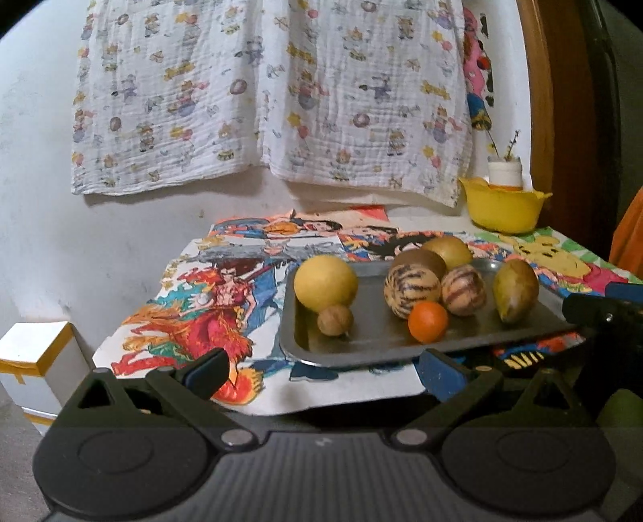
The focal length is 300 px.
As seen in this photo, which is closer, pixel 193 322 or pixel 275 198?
pixel 193 322

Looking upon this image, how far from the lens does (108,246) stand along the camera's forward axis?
0.618m

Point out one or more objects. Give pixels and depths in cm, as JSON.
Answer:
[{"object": "big yellow fruit", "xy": [325, 282], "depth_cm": 25.5}, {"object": "patterned cloth", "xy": [273, 92], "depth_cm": 48.6}, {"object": "metal tray", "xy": [361, 341], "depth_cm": 24.0}, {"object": "yellow bowl", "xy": [502, 209], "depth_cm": 51.1}, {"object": "green-brown mango", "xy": [516, 289], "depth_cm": 23.6}]

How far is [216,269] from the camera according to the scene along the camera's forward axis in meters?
0.362

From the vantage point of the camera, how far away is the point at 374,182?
2.008ft

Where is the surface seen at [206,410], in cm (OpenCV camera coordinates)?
(-3.1, 3.5, 6.9)

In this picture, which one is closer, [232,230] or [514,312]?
[514,312]

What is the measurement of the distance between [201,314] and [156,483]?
0.267m

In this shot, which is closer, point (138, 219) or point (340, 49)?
point (340, 49)

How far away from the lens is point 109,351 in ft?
0.630

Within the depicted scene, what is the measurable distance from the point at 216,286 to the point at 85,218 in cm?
57.3

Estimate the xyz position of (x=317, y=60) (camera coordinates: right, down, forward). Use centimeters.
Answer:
(-1.5, -45.1, 49.6)

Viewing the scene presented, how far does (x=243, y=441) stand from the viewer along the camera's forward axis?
0.184ft

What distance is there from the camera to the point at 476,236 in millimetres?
537

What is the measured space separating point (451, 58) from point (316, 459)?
74.7 cm

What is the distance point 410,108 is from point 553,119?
36.0 centimetres

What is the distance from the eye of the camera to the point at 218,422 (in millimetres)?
63

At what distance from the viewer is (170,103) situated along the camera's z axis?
502 mm
